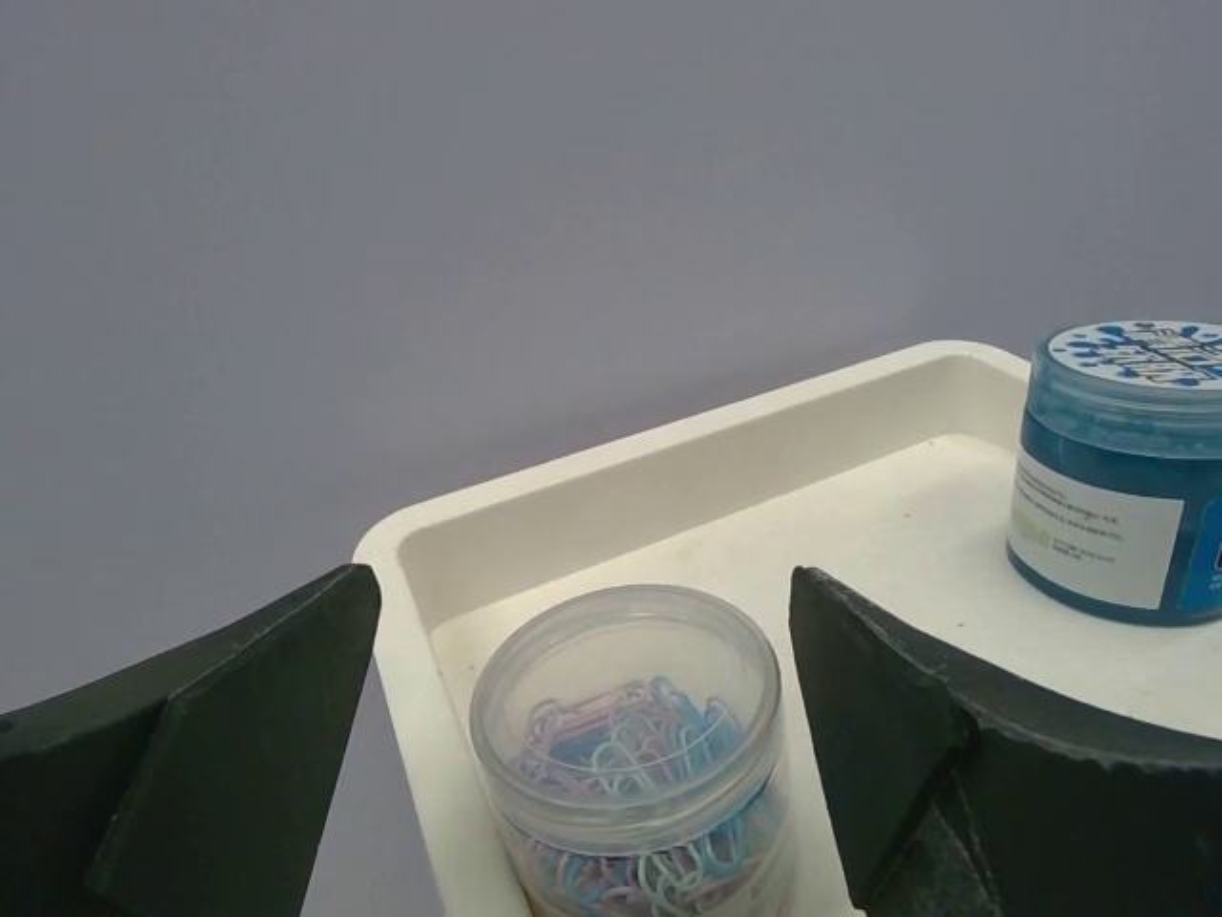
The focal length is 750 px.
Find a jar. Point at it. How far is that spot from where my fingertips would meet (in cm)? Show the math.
Where the fingertips would meet: at (582, 587), depth ~ 14.8 cm
Jar: at (1117, 482), depth ~ 19.4 cm
Ahead = object depth - fingertip depth = 19.4 - 14.8 = 4.6 cm
Right of the fingertips ~ 13.9 cm
Down from the fingertips ~ -2.0 cm
Distance = sqrt(ahead**2 + right**2 + down**2) = sqrt(4.6**2 + 13.9**2 + (-2.0)**2) = 14.8 cm
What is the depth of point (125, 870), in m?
0.073
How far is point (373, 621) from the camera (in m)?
0.148
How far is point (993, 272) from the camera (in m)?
0.331
